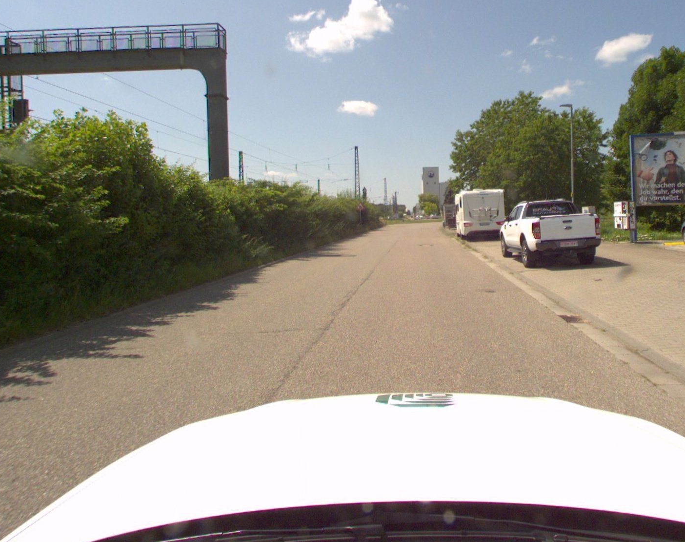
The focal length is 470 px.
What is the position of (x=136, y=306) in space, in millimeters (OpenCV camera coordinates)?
(-3302, 536, 8509)

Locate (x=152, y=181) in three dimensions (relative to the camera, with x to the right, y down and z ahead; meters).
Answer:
(-3.69, -1.79, 9.91)

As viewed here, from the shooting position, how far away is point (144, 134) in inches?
388

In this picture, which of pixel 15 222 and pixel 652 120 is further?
pixel 652 120

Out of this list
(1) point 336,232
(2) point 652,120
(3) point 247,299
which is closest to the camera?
(3) point 247,299

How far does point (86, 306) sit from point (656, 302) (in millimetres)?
8703

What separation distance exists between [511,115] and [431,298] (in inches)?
1214

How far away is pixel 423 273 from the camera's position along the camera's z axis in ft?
40.3

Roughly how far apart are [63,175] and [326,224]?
65.4 ft

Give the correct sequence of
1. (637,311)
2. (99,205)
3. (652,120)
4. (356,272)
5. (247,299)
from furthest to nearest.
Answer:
(652,120) → (356,272) → (247,299) → (99,205) → (637,311)

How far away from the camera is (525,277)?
10673 mm

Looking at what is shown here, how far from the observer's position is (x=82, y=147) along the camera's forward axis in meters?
8.52

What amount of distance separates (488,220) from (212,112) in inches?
572

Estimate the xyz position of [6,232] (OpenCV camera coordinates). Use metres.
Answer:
(-4.16, -0.53, 6.61)

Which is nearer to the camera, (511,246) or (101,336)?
(101,336)

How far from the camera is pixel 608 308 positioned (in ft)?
22.4

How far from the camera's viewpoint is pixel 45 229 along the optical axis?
7119 millimetres

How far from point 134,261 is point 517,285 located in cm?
748

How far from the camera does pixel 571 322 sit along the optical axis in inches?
249

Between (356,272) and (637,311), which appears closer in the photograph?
(637,311)

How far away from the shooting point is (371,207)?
5305 cm

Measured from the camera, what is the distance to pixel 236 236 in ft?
47.9

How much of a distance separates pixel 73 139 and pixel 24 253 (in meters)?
2.47
